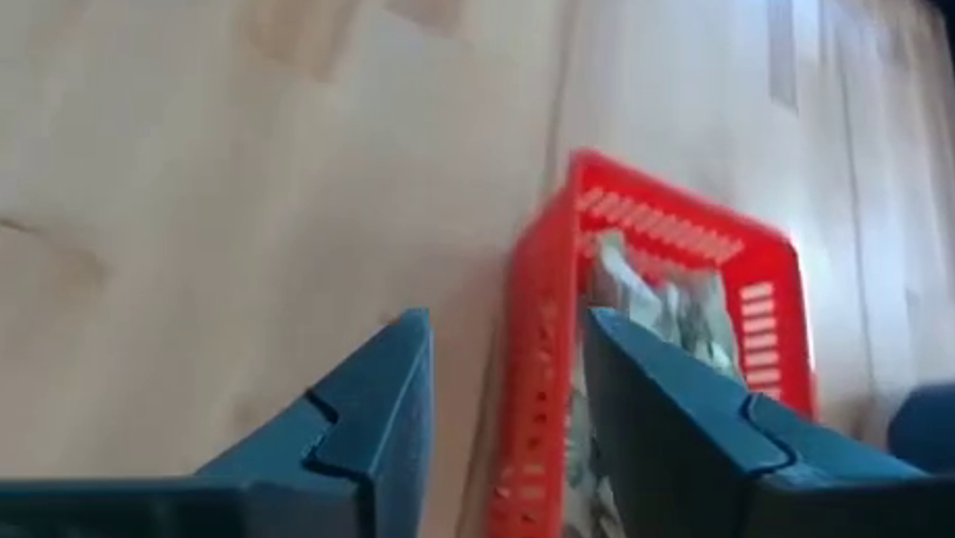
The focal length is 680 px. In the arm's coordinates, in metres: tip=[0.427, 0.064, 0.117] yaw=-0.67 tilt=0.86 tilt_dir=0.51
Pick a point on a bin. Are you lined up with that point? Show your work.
Bin: at (539, 411)
Spot straight below the gripper: (326, 435)
Gap right in the image ≈ 0.057 m
Gap up in the image ≈ 0.007 m
Image right, in the arm's axes = (cos(yaw), sin(yaw)) = (cos(-0.67), sin(-0.67)) = (0.784, -0.621)
Image up, in the arm's axes = (-sin(yaw), cos(yaw)) = (0.621, 0.784)
Move = gap right × image right + gap up × image up = 0.057 × (0.784, -0.621) + 0.007 × (0.621, 0.784) = (0.049, -0.030) m
Goal = tip + move = (0.427, 0.064) + (0.049, -0.030) = (0.476, 0.034) m
Distance to move = √(0.049² + (-0.030)²) = 0.057 m
Lined up (within 0.02 m)? 0.057 ≥ 0.02, so no
